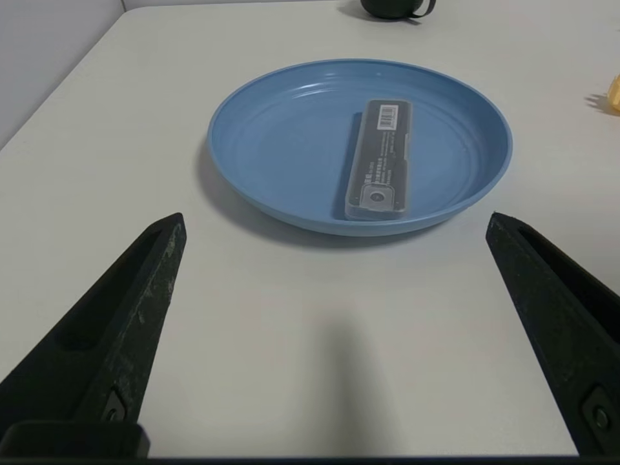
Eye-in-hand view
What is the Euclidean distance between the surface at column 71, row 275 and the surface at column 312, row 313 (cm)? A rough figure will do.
14 cm

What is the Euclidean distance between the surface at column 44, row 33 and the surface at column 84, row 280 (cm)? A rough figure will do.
29 cm

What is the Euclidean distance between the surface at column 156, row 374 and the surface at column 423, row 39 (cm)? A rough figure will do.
42 cm

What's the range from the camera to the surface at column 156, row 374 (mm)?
185 mm

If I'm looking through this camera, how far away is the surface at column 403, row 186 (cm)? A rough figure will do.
24 cm

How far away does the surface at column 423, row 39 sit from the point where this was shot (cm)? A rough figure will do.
45 cm

